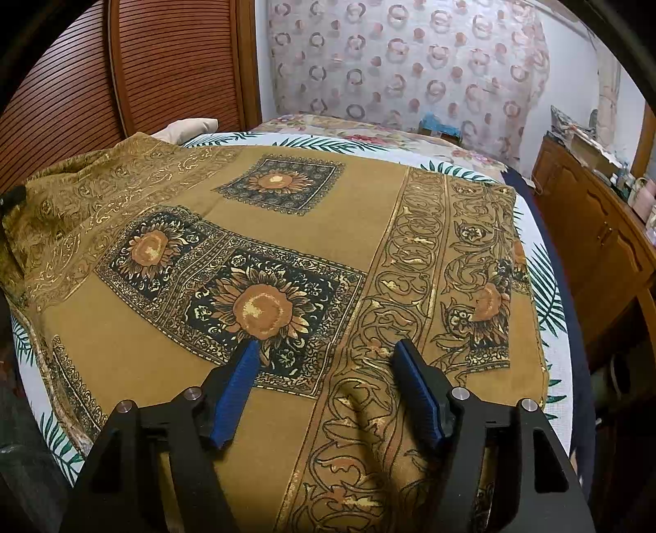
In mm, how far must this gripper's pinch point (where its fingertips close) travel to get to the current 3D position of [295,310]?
27

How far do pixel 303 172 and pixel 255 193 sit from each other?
0.181ft

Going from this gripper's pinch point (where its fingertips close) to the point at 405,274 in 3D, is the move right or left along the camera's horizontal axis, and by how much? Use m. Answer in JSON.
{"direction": "right", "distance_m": 0.045}

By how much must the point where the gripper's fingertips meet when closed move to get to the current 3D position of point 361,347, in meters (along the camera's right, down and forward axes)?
(0.014, -0.006, -0.016)

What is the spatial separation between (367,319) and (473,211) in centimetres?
14.5

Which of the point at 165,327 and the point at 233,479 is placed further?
the point at 165,327

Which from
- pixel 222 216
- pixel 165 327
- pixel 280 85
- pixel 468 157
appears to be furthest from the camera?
pixel 280 85

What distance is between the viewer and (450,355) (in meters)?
0.112

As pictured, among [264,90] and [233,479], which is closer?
[233,479]

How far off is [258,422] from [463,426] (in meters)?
0.078

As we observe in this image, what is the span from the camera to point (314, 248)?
0.530 ft

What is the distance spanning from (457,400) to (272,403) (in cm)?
7.4

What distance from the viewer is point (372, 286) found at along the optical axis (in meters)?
0.139

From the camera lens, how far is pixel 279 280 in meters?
0.144

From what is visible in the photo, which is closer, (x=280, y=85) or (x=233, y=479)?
(x=233, y=479)

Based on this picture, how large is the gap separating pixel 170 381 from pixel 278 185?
0.607 feet

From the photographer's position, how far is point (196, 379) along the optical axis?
10.4 centimetres

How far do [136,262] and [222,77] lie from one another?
1274mm

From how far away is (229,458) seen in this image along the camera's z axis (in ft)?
0.252

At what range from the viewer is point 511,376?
0.104 metres

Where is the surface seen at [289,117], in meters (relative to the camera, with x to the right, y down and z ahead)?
(-0.226, -0.954, 1.249)

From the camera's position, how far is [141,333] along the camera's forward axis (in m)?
0.117

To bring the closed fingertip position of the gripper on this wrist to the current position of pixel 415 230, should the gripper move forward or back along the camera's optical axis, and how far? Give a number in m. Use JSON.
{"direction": "forward", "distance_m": 0.044}

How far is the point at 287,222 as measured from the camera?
0.183m

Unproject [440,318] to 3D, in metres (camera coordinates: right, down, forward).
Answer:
(0.060, 0.021, 0.125)

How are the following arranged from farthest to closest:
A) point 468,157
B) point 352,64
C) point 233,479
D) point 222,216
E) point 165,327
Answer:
point 352,64
point 468,157
point 222,216
point 165,327
point 233,479

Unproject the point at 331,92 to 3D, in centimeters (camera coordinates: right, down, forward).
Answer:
(3.0, -152.7, 165.4)
